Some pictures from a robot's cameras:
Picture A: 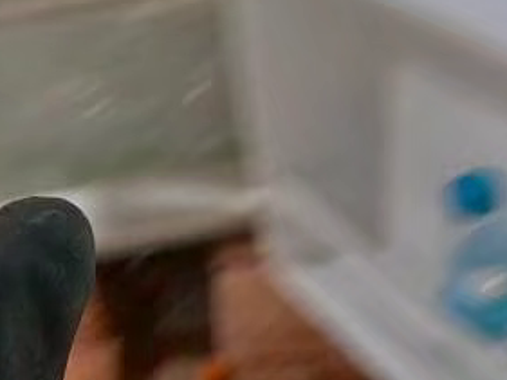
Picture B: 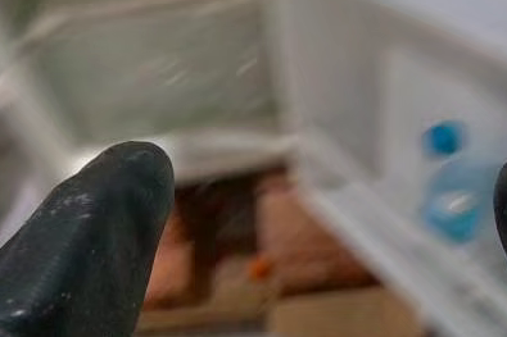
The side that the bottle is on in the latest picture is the right.
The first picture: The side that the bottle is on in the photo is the right.
